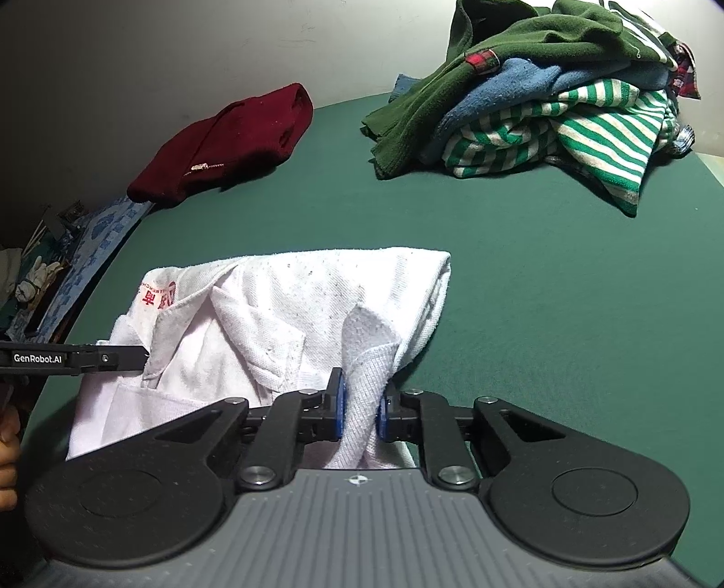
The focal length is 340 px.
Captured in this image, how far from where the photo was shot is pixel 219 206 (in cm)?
38.3

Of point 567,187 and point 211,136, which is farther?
point 211,136

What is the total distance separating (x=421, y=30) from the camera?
1.317 feet

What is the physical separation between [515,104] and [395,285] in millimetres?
195

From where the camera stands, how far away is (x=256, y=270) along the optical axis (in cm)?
18.6

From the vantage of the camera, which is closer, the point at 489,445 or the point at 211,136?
the point at 489,445

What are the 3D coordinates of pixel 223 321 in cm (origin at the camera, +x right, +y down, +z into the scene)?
(-7.3, 1.5, 16.9)

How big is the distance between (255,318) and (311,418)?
8.9 centimetres

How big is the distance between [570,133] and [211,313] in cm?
30.8

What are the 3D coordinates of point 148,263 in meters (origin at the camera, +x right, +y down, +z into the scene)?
(-0.260, -0.037, 0.356)

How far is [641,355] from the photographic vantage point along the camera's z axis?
14.0cm

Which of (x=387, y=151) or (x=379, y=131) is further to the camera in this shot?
(x=379, y=131)

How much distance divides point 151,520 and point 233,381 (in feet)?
0.415

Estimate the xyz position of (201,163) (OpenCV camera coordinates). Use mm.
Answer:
(-225, -184, 417)

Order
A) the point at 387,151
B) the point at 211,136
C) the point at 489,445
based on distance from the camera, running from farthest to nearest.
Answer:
the point at 211,136
the point at 387,151
the point at 489,445

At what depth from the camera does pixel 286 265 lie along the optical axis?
0.184 metres

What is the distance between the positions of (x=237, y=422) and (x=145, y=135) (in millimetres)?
797

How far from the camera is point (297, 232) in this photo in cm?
29.6

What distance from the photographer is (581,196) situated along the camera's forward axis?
227 mm

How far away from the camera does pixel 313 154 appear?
0.397 m

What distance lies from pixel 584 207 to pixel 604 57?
15.0cm

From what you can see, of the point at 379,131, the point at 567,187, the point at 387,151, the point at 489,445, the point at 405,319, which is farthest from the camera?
the point at 379,131

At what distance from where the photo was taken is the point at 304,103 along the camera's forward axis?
46.7 centimetres
